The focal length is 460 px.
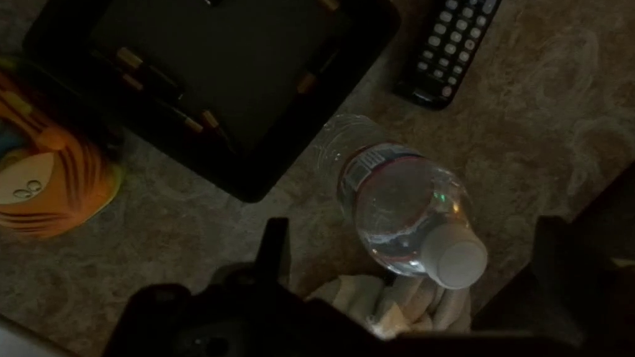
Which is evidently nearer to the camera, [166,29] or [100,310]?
[166,29]

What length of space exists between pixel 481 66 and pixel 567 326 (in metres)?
0.239

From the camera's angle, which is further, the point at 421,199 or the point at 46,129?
the point at 46,129

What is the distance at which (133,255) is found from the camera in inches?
14.69

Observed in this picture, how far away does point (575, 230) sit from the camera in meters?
0.441

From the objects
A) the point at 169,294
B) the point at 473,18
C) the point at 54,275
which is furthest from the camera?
the point at 54,275

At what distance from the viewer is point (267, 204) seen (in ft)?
1.245

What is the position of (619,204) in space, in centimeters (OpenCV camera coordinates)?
(28.6, 2.5, 42.5)

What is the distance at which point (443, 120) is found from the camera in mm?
385

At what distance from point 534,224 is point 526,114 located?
11.2cm

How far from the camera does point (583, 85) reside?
1.311 ft

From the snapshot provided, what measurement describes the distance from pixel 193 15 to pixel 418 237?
0.713 ft

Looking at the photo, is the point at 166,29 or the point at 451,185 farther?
the point at 166,29

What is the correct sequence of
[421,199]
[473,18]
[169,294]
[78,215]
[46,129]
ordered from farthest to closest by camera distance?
[473,18] > [78,215] > [46,129] > [421,199] > [169,294]

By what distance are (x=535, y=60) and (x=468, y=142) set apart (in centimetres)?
8.8

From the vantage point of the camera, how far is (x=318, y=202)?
0.386 meters

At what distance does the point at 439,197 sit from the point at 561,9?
9.87 inches

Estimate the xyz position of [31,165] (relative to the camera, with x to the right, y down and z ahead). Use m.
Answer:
(-0.168, -0.008, 0.273)

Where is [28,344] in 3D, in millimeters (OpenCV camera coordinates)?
(-253, 146, 408)

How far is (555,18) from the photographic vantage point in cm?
37.4

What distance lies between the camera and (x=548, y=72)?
389 mm

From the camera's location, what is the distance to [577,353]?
7.8cm

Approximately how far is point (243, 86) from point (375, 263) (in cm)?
19.6
